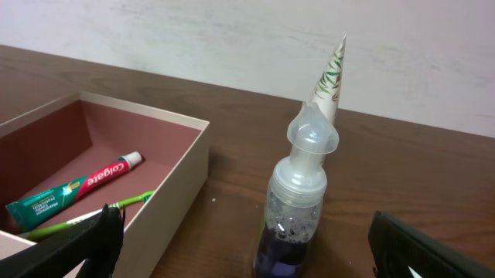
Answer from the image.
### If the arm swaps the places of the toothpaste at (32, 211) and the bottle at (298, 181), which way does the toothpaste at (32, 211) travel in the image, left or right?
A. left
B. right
B

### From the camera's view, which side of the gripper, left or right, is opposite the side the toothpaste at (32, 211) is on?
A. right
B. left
A

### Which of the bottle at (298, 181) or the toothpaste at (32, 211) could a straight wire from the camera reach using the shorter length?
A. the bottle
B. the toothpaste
A

